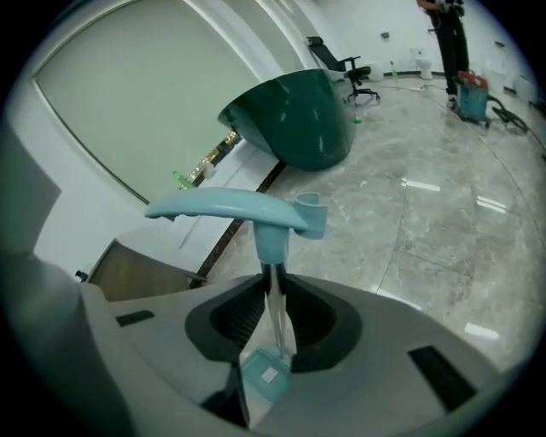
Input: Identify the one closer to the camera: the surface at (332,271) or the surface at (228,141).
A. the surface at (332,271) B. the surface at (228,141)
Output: A.
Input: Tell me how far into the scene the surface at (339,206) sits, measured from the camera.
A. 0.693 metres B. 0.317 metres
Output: A.
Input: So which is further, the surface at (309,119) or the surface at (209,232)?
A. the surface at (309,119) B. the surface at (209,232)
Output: B.
